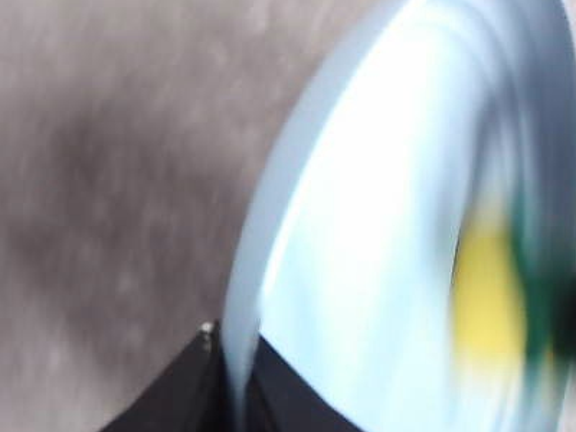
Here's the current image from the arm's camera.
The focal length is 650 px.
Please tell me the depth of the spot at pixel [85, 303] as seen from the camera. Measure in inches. 9.4 inches.
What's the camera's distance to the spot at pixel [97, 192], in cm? Roughly 25.6 centimetres.
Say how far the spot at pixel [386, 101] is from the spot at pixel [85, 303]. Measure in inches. Around 5.5 inches.
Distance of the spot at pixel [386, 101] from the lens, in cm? 16.3 centimetres or so.
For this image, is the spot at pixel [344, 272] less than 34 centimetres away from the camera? yep
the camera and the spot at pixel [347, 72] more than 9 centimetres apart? yep
